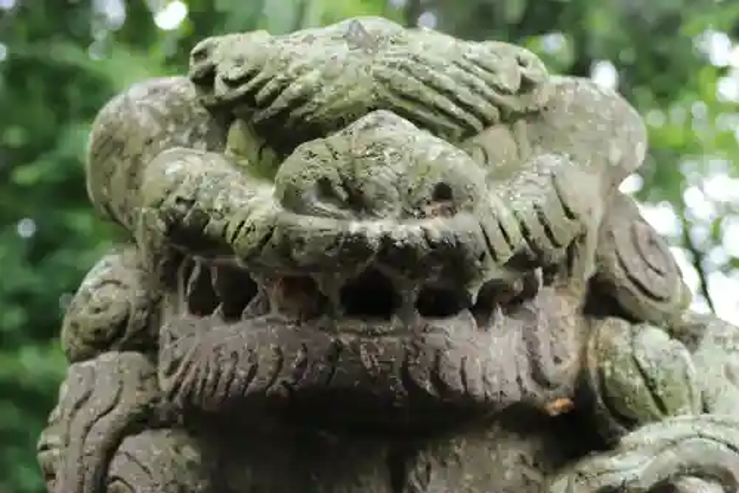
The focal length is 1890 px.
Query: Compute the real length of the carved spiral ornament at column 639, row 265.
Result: 9 cm
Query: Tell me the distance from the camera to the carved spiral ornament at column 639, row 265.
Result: 128 cm
